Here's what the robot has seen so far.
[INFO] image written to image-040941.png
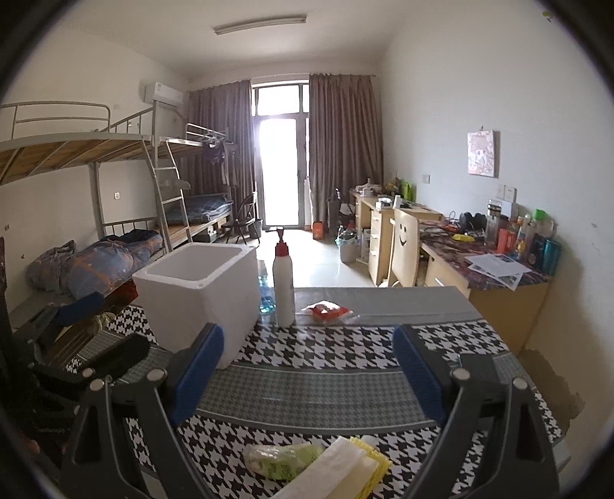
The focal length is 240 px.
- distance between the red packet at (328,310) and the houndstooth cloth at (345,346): 3.5 inches
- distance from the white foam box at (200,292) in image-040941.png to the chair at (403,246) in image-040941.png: 44.2 inches
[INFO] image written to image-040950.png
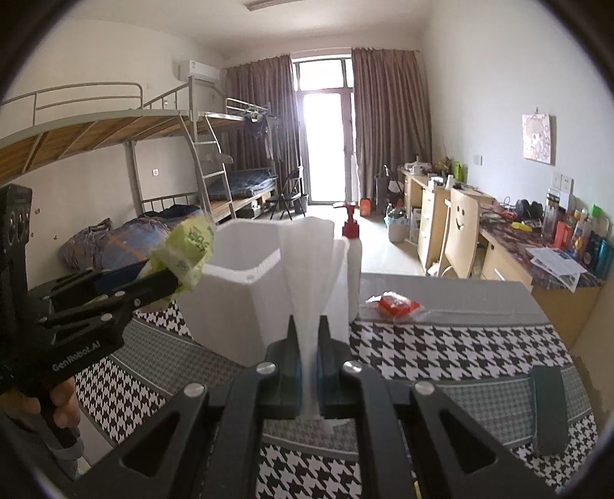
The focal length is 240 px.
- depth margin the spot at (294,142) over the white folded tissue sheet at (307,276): 128.2 inches
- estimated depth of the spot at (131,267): 6.0 inches
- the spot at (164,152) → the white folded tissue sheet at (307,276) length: 125.0 inches
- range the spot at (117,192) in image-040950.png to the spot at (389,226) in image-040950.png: 116.1 inches
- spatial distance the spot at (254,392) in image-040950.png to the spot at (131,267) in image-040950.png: 6.2 inches
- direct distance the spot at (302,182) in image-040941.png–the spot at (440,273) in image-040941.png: 130.3 inches
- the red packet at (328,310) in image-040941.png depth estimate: 18.5 inches
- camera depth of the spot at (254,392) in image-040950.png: 2.5 inches
